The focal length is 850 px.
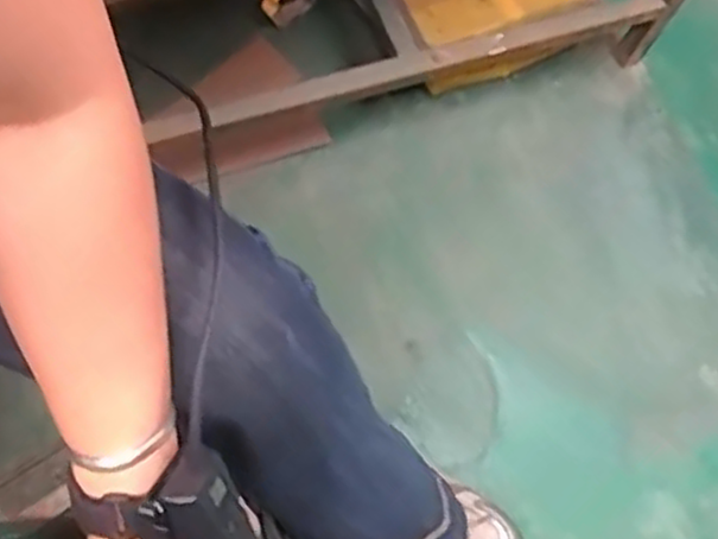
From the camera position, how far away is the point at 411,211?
96.6 centimetres

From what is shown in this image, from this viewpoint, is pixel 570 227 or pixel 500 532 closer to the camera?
pixel 500 532

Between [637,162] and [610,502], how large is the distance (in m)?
0.39

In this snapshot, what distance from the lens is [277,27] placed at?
1.02 meters

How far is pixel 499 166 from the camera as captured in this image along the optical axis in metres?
0.98

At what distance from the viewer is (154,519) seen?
39.1 cm

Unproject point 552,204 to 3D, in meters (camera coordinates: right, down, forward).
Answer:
(0.218, -0.074, 0.976)

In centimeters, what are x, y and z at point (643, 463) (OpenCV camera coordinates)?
(28.6, 19.5, 88.7)

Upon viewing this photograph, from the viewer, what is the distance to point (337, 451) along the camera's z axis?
51.9 cm

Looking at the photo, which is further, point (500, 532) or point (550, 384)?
point (550, 384)

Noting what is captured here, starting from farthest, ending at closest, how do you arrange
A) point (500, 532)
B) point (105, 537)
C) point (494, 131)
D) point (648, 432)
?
1. point (494, 131)
2. point (648, 432)
3. point (500, 532)
4. point (105, 537)

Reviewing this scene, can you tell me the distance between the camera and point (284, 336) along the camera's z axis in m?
0.45

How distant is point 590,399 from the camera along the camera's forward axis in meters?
0.91

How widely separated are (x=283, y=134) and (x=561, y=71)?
1.140ft

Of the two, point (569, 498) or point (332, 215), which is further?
point (332, 215)

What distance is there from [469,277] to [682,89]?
0.37 metres

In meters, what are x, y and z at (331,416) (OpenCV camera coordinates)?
(-0.016, 0.086, 0.504)

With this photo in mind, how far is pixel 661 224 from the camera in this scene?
3.236ft

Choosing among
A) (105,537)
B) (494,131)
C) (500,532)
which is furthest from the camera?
(494,131)

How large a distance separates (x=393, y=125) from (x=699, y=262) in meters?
0.38

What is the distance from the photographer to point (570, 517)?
86.2 cm

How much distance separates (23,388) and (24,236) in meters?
0.52

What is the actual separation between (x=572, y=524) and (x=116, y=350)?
61.6 cm
